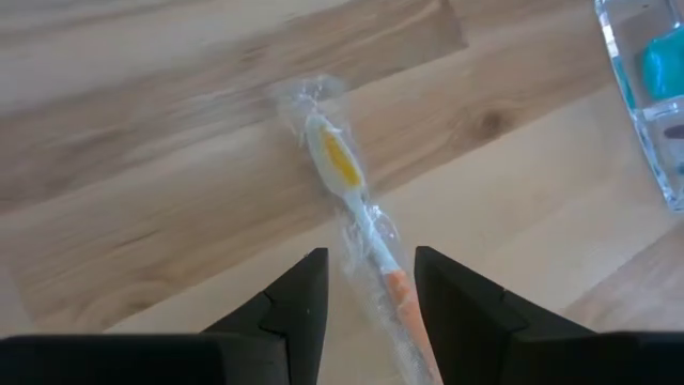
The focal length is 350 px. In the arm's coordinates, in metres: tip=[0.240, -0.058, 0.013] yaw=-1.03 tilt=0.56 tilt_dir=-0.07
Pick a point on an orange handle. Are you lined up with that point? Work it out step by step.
Orange handle: pixel (398, 281)
Where the gripper would land: (348, 251)
Gap right in the picture ≈ 0.021 m
Gap up in the picture ≈ -0.012 m
Picture right, in the arm's axes = (cos(yaw), sin(yaw)) = (cos(-1.03), sin(-1.03)) = (0.515, -0.857)
Picture up, in the arm's axes = (-sin(yaw), cos(yaw)) = (0.857, 0.515)
Move = gap right * picture right + gap up * picture up = 0.021 * (0.515, -0.857) + (-0.012) * (0.857, 0.515) = (0.001, -0.024) m
Target = tip + move = (0.240, -0.058) + (0.001, -0.024) = (0.241, -0.082) m
Length of the move = sqrt(0.001^2 + (-0.024)^2) = 0.024 m
Lined up (within 0.02 m)? 0.024 >= 0.02, so no
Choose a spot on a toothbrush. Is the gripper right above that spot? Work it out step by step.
Toothbrush: pixel (336, 162)
Where the gripper would land: (348, 251)
Gap right in the picture ≈ -0.006 m
Gap up in the picture ≈ 0.035 m
Picture right, in the arm's axes = (cos(yaw), sin(yaw)) = (cos(-1.03), sin(-1.03)) = (0.515, -0.857)
Picture up, in the arm's axes = (-sin(yaw), cos(yaw)) = (0.857, 0.515)
Move = gap right * picture right + gap up * picture up = -0.006 * (0.515, -0.857) + 0.035 * (0.857, 0.515) = (0.027, 0.023) m
Target = tip + move = (0.240, -0.058) + (0.027, 0.023) = (0.267, -0.035) m
Length of the move = sqrt(0.027^2 + 0.023^2) = 0.035 m
Lined up (within 0.02 m)? 0.035 >= 0.02, so no
